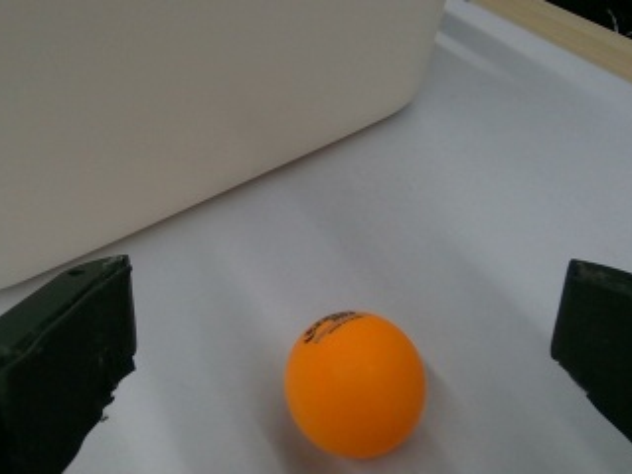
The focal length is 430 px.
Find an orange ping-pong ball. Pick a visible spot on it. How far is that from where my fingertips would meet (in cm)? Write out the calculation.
Where the fingertips would meet: pixel (333, 261), depth ≈ 11.2 cm
Orange ping-pong ball: pixel (356, 386), depth ≈ 10.9 cm
Ahead = object depth − fingertip depth = 10.9 − 11.2 = -0.3 cm
Right of the fingertips ≈ 0.6 cm
Down from the fingertips ≈ 3.1 cm
Straight-line distance = √(ahead² + right² + down²) = √((-0.3)² + 0.6² + 3.1²) = 3.2 cm
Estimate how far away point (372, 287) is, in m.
0.166
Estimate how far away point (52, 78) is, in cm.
11.5
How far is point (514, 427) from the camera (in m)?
0.133
